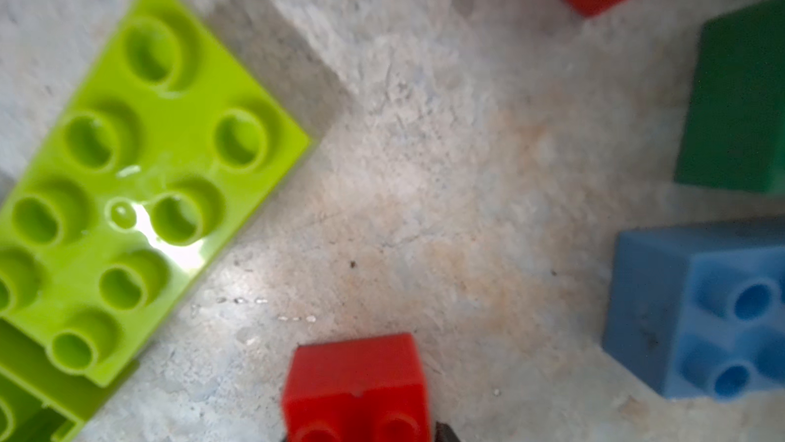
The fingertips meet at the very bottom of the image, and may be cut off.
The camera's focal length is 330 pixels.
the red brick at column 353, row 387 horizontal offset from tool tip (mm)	left 3
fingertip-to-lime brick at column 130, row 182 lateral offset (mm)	left 42
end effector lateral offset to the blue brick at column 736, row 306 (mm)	right 75
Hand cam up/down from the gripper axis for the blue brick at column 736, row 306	up
